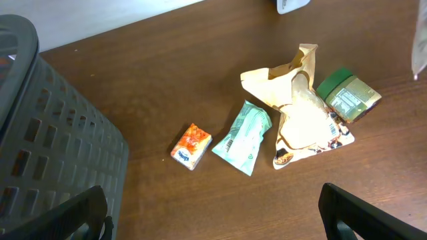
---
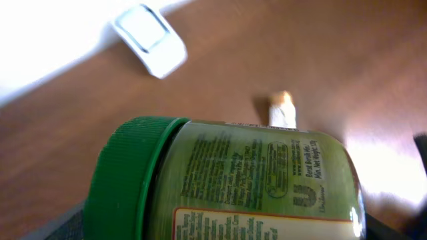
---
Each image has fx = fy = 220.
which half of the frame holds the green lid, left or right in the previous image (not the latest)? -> right
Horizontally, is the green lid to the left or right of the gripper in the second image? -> left
